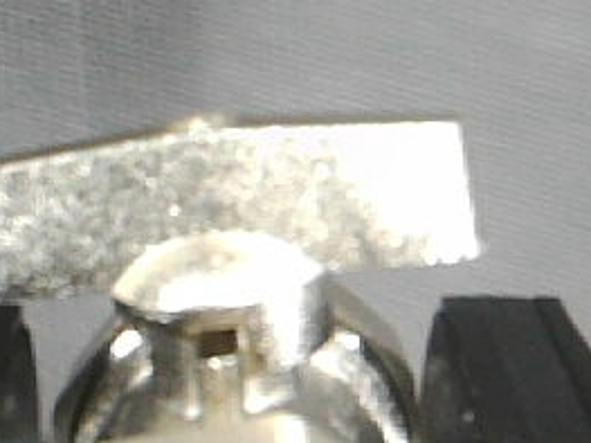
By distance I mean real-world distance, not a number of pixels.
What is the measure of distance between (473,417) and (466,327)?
0.51 inches

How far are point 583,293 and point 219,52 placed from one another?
8.6 cm

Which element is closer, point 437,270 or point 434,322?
point 434,322

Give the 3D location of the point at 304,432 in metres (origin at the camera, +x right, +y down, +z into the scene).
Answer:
(0.001, 0.017, 0.092)

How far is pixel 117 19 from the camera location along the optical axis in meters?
0.206

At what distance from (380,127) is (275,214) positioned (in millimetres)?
15

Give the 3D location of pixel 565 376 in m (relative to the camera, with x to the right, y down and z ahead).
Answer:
(0.023, 0.013, 0.103)

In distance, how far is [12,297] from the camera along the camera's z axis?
12.1 cm

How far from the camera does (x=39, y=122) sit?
211 millimetres

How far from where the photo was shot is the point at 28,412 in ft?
0.377

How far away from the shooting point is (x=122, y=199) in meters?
0.118

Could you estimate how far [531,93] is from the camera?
21.6cm

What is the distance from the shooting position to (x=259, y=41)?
0.685ft

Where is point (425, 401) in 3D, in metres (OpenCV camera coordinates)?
(0.013, 0.017, 0.114)

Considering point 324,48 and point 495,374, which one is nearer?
point 495,374

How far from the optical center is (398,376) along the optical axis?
0.405 ft

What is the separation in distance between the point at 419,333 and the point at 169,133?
0.124m

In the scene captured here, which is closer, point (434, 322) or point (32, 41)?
point (434, 322)

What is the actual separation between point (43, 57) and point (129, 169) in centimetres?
10.0

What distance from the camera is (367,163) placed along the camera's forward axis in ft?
0.390
